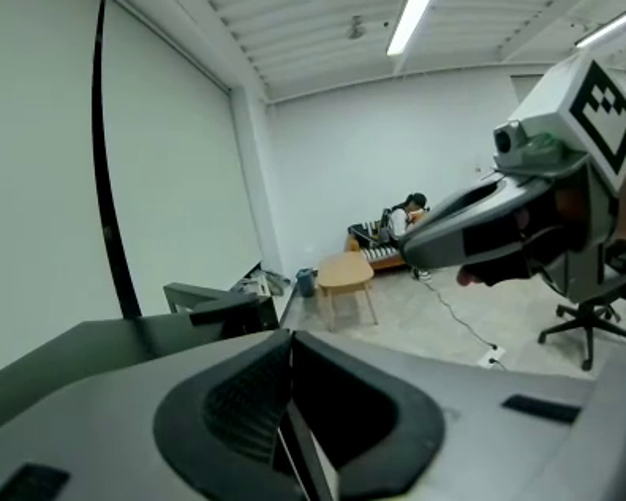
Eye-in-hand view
Does pixel (288, 282) or the tube light located at (413, 13) sit farther from the camera?
Answer:
That's pixel (288, 282).
Does pixel (242, 187) or pixel (204, 161) sit farther from the camera?
Answer:
That's pixel (242, 187).
Does pixel (465, 173) or pixel (155, 125) sit farther from the camera?
Answer:
That's pixel (465, 173).
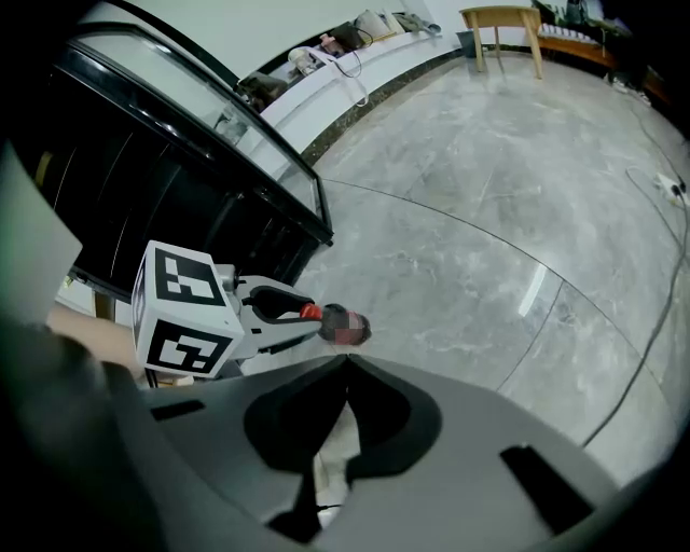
Does the red cap located at (312, 313) or pixel (293, 199) sit farther from the camera?
Answer:
That's pixel (293, 199).
Does pixel (212, 166) or pixel (422, 207) sit farther from the camera?
Answer:
That's pixel (422, 207).
Does pixel (256, 328) or pixel (368, 262) sit farther from the camera?
Answer:
That's pixel (368, 262).
